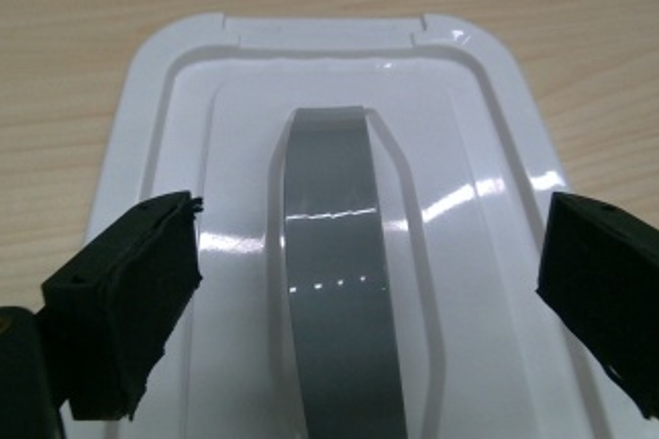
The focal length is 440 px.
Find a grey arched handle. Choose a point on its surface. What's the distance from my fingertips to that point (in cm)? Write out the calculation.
Where the fingertips would meet: at (370, 223), depth ≈ 11.4 cm
Grey arched handle: at (335, 203), depth ≈ 11.8 cm
Forward = object depth - fingertip depth = 11.8 - 11.4 = 0.4 cm
Right of the fingertips ≈ -0.9 cm
Down from the fingertips ≈ -0.5 cm
Straight-line distance = sqrt(forward^2 + right^2 + down^2) = sqrt(0.4^2 + (-0.9)^2 + (-0.5)^2) = 1.1 cm
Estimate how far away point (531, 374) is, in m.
0.142
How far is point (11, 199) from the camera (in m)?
0.161
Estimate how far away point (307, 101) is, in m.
0.187
